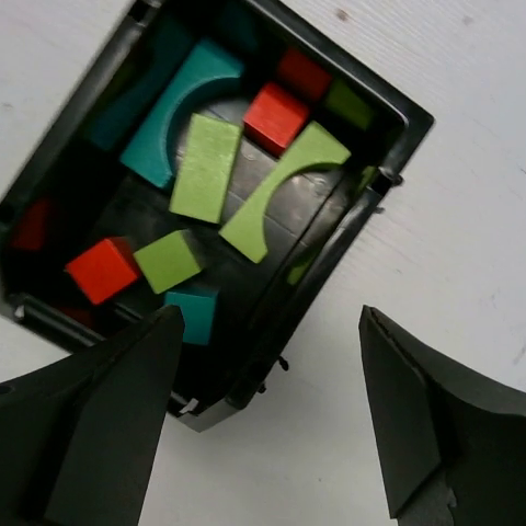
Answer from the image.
Which word wrongly describes where the red cube @ 106,267 is relative to the lime-green block @ 204,174, right or left?
right
Which of right or left would make the claim 'the red cube @ 106,267 isn't on the gripper's ___' the truth, judging by the camera view?
right
With y measured upward from the image's bottom edge, which of the teal arch block @ 208,76 or the lime-green block @ 204,174 comes first when sorting by y ascending?
the lime-green block
